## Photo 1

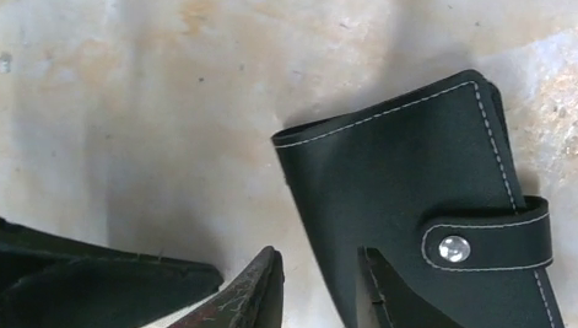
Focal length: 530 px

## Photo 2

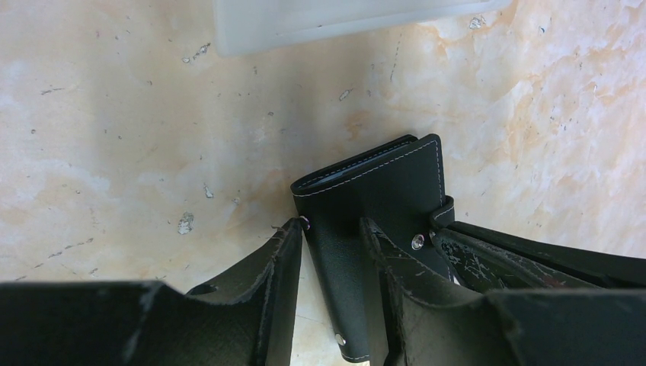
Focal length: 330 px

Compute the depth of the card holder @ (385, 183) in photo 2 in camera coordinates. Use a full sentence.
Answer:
The card holder @ (385, 183) in photo 2 appears at a camera distance of 15.1 cm.
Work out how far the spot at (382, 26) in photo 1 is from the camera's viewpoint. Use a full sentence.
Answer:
Seen from the camera, the spot at (382, 26) in photo 1 lies at a depth of 17.1 cm.
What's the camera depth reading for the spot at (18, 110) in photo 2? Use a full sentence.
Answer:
Seen from the camera, the spot at (18, 110) in photo 2 lies at a depth of 9.8 cm.
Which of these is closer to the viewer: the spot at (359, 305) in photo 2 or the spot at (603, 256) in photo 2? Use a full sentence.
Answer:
Of the spot at (359, 305) in photo 2 and the spot at (603, 256) in photo 2, the shallower in depth is the spot at (603, 256) in photo 2.
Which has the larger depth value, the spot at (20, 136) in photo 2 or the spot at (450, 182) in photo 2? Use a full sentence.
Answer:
Of the spot at (20, 136) in photo 2 and the spot at (450, 182) in photo 2, the more remote from the camera is the spot at (450, 182) in photo 2.
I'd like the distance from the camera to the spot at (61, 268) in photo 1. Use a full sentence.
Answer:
The distance between the lens and the spot at (61, 268) in photo 1 is 18.9 cm.
